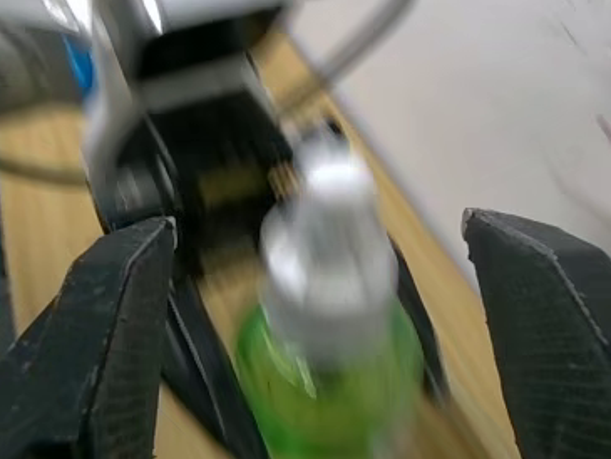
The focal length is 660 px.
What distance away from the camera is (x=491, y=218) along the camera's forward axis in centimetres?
10.5

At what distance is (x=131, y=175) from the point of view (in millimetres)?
192

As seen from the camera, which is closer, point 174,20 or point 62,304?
point 62,304

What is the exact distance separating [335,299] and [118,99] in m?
0.092

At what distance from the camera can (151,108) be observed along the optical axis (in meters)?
0.185

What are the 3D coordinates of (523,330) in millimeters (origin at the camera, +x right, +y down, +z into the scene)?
(28, 13, 87)

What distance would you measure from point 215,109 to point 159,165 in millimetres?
24

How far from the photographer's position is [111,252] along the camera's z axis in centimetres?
8.5

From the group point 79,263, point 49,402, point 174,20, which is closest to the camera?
point 49,402

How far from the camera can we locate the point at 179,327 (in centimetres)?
16.4

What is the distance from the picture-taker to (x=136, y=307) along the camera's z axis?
79 millimetres

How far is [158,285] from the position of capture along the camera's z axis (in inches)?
3.64

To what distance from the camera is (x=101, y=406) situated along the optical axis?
0.064 metres

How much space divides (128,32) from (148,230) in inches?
3.00

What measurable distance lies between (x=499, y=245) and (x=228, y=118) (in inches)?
4.44

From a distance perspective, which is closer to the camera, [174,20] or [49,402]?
[49,402]

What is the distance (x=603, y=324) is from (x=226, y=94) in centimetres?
14.3

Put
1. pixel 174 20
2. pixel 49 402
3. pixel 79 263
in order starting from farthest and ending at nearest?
pixel 174 20
pixel 79 263
pixel 49 402

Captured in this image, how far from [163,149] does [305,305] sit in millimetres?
69

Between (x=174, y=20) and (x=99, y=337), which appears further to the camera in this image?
(x=174, y=20)

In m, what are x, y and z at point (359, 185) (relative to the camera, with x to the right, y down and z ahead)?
(0.010, -0.009, 0.129)

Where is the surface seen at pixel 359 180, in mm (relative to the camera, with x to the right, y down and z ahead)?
(10, -10, 129)

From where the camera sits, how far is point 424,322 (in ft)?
0.629
